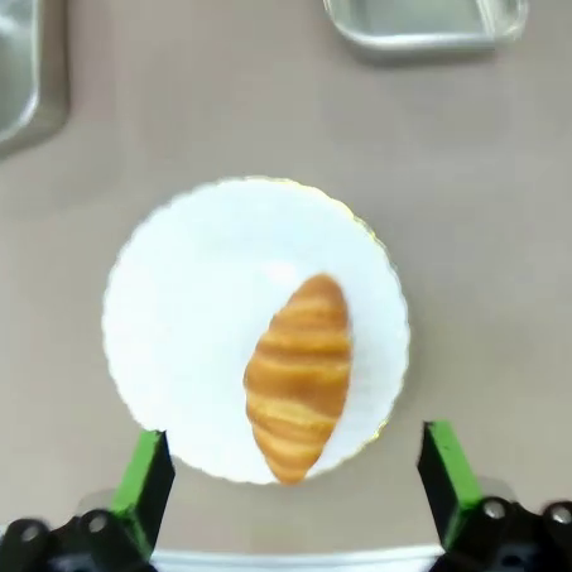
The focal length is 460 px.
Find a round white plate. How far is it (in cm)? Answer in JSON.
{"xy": [186, 291], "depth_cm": 31.7}
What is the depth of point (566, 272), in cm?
27.0
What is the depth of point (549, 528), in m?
0.083
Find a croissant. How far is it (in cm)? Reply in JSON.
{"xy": [301, 376], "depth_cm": 27.5}
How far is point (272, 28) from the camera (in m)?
0.282
